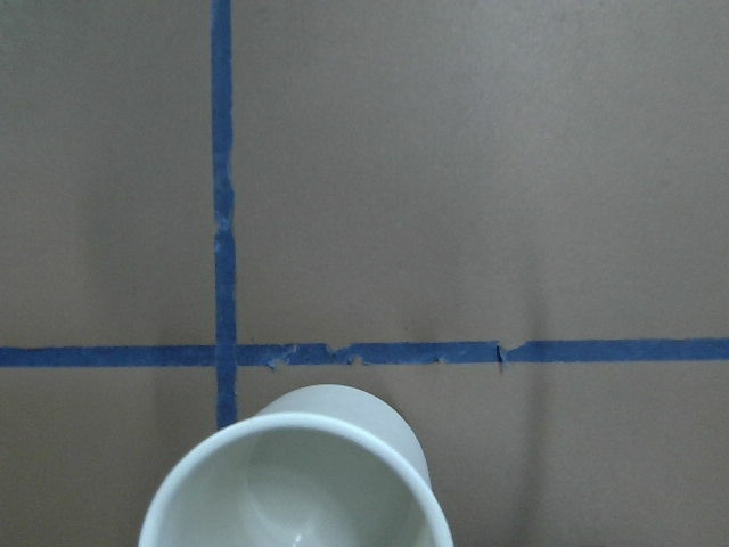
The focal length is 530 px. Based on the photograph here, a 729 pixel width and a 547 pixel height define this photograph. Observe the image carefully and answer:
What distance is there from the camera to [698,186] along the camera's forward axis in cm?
23.4

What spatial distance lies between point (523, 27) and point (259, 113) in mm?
128

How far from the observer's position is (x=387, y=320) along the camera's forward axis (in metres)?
0.238

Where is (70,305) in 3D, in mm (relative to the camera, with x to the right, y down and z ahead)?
(-138, 16, 246)

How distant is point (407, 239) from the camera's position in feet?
0.786

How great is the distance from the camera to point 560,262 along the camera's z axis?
235 mm

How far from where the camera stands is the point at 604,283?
0.768 feet

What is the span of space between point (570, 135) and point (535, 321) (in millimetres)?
86

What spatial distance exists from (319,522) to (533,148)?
19.1 centimetres

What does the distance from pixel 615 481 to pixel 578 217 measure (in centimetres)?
11.7

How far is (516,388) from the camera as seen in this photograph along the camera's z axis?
234 millimetres

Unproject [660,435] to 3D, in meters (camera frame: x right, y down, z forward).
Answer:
(0.128, 0.072, 0.229)

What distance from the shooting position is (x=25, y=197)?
25.0cm

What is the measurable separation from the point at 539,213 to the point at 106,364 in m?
0.210

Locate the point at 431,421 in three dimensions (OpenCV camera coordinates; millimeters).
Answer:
(29, 67, 235)

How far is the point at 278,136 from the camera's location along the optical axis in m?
0.245

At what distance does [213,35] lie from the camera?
0.249 meters

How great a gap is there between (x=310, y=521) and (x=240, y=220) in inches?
5.41
